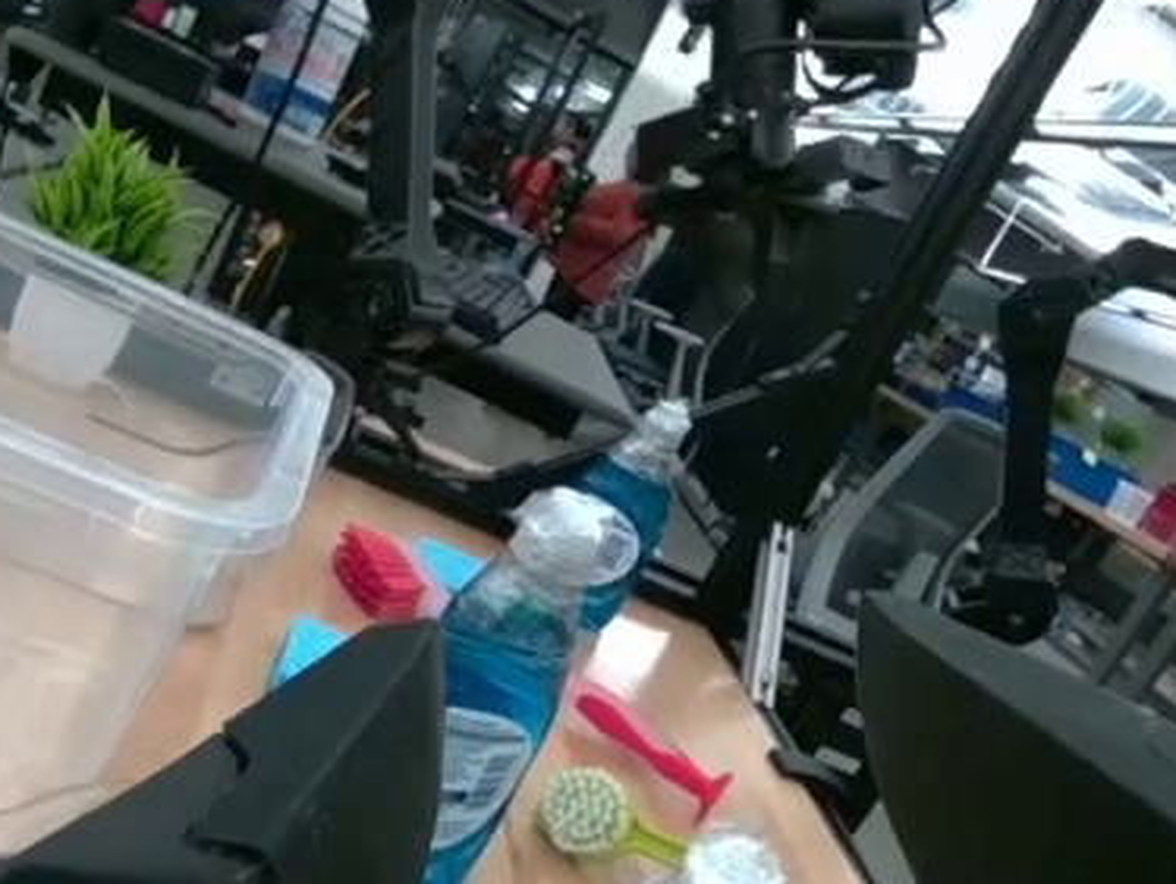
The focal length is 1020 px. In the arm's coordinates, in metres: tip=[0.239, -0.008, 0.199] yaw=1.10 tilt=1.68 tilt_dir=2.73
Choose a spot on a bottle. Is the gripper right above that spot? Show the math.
Bottle: at (514, 611)
Spot straight below the gripper: below the image
Error right in the image ≈ 0.018 m
Error up in the image ≈ 0.219 m
Image right, in the arm's axes = (cos(yaw), sin(yaw)) = (cos(1.10), sin(1.10)) = (0.454, 0.891)
Image up, in the arm's axes = (-sin(yaw), cos(yaw)) = (-0.891, 0.454)
Move = error right * image right + error up * image up = 0.018 * (0.454, 0.891) + 0.219 * (-0.891, 0.454) = (-0.187, 0.115) m
New position = tip + move = (0.239, -0.008) + (-0.187, 0.115) = (0.052, 0.107) m
Length of the move = sqrt((-0.187)^2 + 0.115^2) = 0.220 m
Lined up (within 0.02 m)? 0.220 >= 0.02, so no
